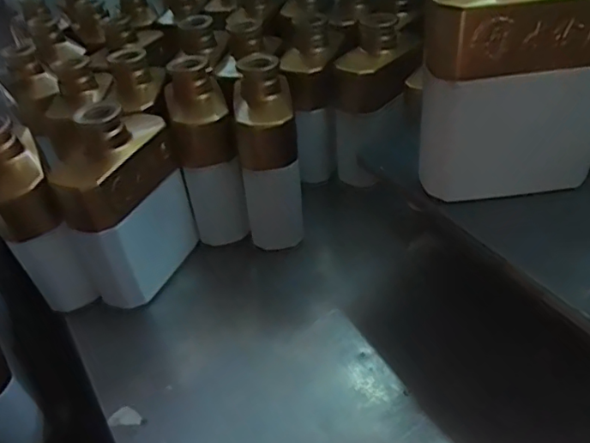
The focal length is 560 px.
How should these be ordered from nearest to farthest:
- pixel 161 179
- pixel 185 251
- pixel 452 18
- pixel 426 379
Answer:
pixel 452 18 < pixel 426 379 < pixel 161 179 < pixel 185 251

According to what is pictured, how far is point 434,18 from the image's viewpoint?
0.313m

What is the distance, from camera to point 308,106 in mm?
550

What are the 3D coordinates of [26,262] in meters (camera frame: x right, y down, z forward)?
(-0.220, 0.033, 0.463)

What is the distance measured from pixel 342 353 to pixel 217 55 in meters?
0.308

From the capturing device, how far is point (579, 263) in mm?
332

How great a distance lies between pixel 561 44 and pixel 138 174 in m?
0.311

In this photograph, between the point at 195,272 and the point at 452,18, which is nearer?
the point at 452,18

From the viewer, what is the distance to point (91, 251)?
459mm

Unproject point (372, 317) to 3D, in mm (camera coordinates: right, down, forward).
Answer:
(66, 82, 479)

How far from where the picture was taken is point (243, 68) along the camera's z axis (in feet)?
1.504

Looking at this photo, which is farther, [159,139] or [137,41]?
[137,41]

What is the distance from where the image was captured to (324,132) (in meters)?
0.575

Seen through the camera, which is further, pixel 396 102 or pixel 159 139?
pixel 396 102

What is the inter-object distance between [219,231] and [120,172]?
5.45 inches

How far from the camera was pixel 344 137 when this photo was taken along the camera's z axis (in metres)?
0.577

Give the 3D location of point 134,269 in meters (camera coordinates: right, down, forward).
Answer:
(-0.139, 0.041, 0.488)

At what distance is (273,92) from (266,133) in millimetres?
40

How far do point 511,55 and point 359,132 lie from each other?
0.264 meters

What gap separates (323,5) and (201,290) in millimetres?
361

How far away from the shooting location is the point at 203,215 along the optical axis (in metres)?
0.524

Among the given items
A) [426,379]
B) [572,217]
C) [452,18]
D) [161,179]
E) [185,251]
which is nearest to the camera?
[452,18]

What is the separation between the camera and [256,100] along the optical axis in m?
0.471
